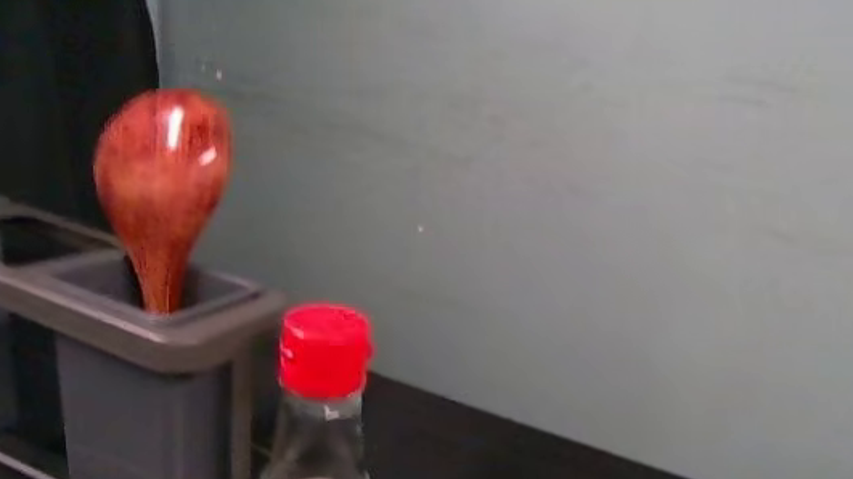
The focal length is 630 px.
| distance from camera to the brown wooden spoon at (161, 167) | 245 mm. |
